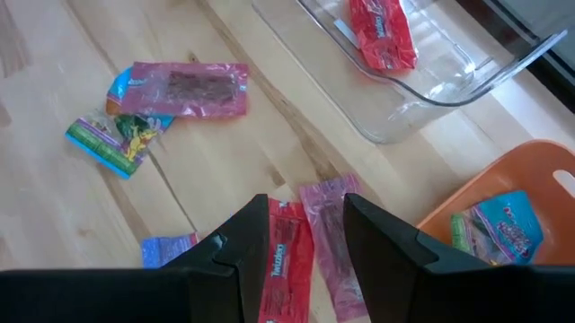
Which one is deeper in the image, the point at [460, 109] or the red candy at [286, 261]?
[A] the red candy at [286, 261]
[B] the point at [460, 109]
[B]
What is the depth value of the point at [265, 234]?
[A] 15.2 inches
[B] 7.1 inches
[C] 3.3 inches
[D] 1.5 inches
[C]
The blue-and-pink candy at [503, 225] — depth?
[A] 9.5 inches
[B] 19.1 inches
[A]
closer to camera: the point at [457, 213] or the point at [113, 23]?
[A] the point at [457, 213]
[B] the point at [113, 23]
[A]
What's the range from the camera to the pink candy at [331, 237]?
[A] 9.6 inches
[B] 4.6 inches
[A]
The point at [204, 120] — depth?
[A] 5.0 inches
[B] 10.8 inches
[B]
